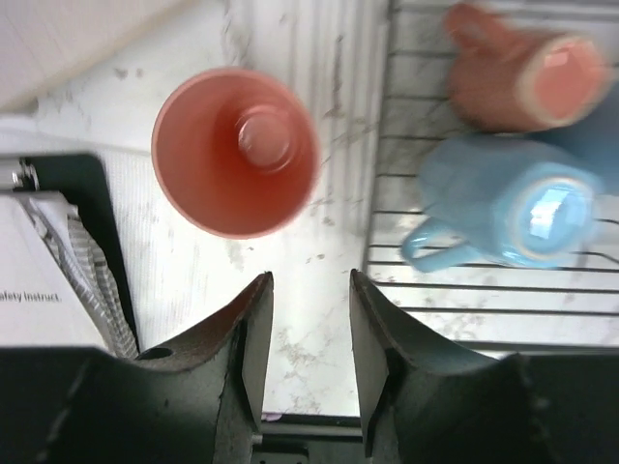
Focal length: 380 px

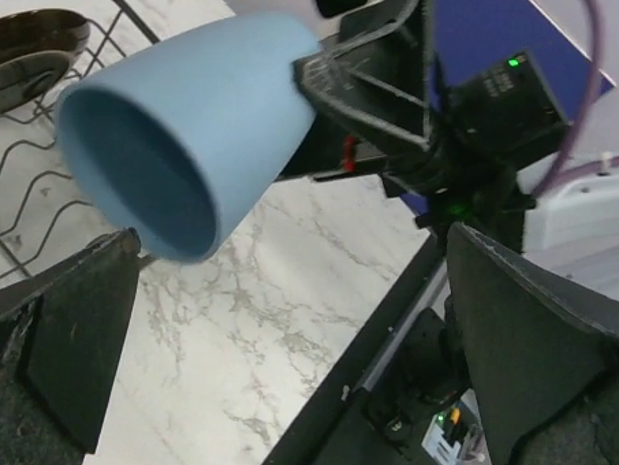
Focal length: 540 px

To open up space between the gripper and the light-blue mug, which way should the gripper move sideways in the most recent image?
Right

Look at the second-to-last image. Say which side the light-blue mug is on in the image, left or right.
Right

